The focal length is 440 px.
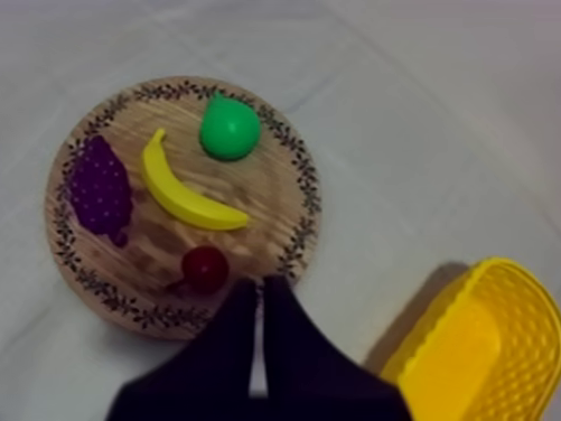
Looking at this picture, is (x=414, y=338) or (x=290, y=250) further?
(x=290, y=250)

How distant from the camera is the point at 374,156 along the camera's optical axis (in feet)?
1.737

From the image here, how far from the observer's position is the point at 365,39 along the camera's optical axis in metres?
0.589

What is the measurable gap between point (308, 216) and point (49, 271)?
11.25 inches

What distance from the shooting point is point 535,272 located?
0.531 m

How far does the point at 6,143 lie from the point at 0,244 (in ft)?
0.402

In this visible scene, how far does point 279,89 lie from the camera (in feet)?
1.747

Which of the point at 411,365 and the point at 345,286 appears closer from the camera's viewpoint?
the point at 411,365

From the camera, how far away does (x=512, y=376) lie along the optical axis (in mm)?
442

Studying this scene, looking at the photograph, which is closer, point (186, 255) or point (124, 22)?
point (186, 255)

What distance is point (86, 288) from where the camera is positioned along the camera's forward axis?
0.404 m

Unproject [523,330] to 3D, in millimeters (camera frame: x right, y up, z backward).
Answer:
(295, -146, -454)

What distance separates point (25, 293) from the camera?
1.292ft

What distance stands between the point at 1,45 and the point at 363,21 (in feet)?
1.682

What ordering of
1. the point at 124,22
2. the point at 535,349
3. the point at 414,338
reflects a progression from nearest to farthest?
1. the point at 414,338
2. the point at 535,349
3. the point at 124,22

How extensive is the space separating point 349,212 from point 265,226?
3.99 inches

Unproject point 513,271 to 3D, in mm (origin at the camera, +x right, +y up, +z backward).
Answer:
(248, -65, -413)

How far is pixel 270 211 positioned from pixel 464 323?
0.270 m

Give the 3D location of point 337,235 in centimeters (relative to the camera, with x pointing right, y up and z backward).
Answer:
(6.4, -2.8, -48.7)

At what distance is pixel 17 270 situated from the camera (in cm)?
39.9

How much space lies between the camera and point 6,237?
1.331ft

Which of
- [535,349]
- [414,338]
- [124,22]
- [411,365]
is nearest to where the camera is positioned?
[411,365]

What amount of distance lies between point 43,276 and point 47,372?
0.101 meters
